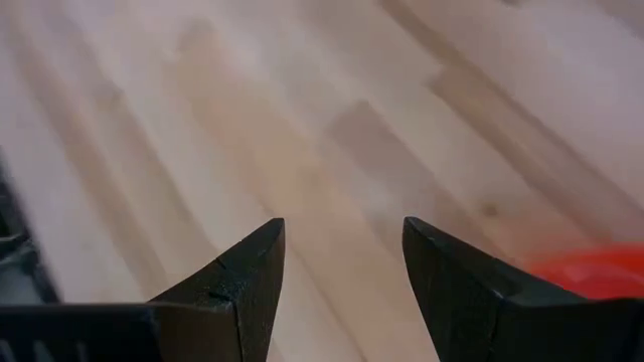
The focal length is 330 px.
In the tool frame, what's the up-or-down component of the offset to the orange-red bowl located at (594, 272) from the tool axis, in mm?

down: 38

Left or right: which way must the jaws travel to line up with the orange-red bowl located at (594, 272)?

right

What distance along the pointing axis separates the jaws from the orange-red bowl located at (594, 272), in mm?

33

